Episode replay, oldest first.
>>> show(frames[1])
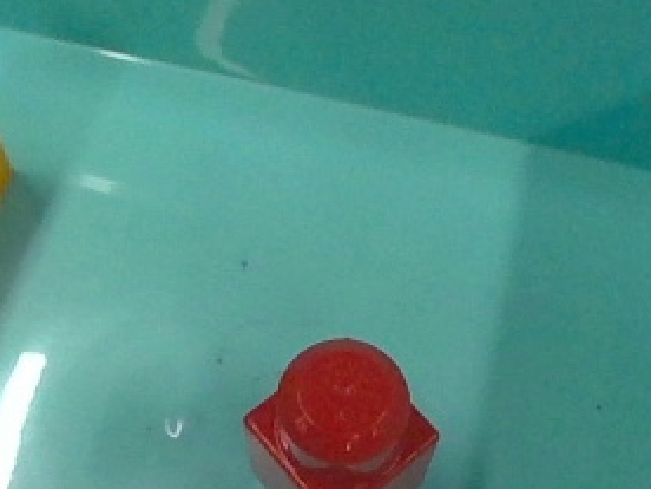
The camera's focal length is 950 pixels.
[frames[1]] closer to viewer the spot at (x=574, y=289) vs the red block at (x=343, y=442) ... The red block at (x=343, y=442).
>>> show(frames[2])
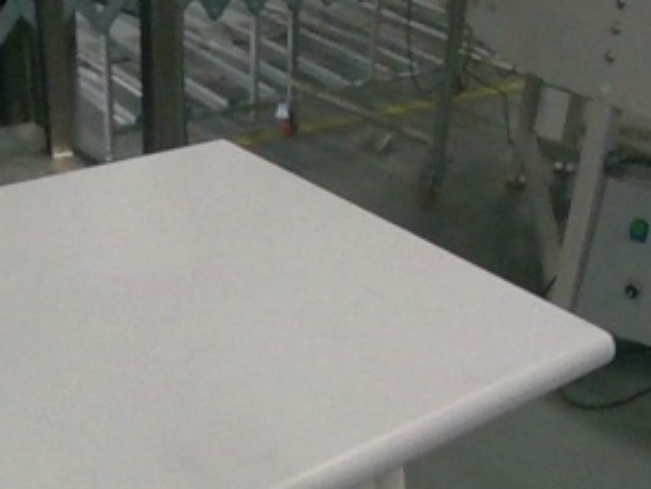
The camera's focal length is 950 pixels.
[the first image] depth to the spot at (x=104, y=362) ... 24.0 centimetres.
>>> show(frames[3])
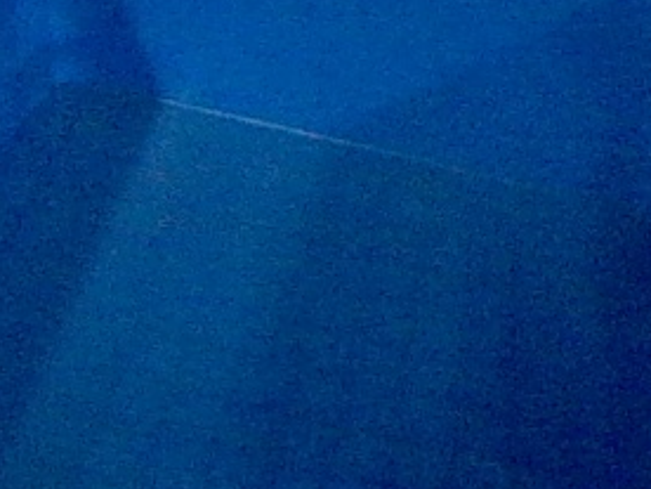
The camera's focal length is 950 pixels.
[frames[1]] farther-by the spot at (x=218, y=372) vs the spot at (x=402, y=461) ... 5.1 centimetres.
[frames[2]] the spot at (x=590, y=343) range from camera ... 66.1 centimetres.
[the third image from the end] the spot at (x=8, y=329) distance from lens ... 24.3 centimetres.
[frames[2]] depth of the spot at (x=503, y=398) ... 60.0 centimetres.
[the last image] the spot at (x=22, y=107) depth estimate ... 41.2 centimetres.
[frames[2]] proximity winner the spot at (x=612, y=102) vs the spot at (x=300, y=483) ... The spot at (x=300, y=483).
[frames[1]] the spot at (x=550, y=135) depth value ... 27.0 centimetres.
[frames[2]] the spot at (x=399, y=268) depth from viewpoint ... 75.0 centimetres.
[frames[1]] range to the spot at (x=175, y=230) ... 25.9 centimetres.
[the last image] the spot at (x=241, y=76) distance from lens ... 43.5 centimetres.
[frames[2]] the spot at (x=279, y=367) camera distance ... 61.0 centimetres.
